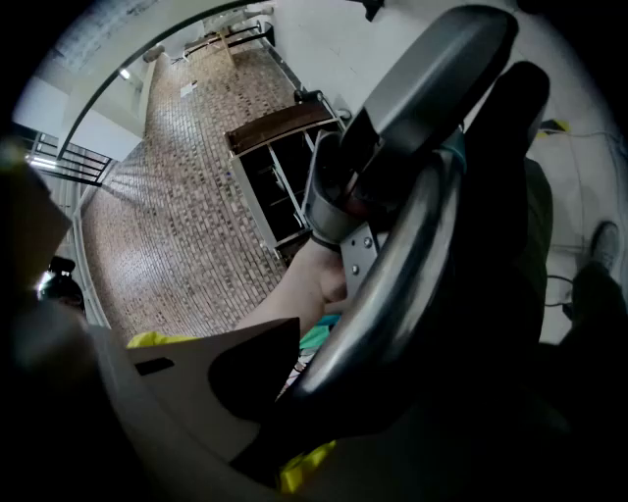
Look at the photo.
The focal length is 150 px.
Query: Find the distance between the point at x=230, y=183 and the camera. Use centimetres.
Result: About 142.5 cm
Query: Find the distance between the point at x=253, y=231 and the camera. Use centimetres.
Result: About 148.1 cm
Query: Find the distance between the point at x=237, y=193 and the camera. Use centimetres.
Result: About 143.9 cm
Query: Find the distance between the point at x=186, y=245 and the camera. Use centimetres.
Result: About 142.7 cm
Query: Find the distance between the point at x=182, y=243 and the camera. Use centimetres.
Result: About 141.9 cm
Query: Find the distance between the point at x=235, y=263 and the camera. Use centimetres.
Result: About 148.8 cm
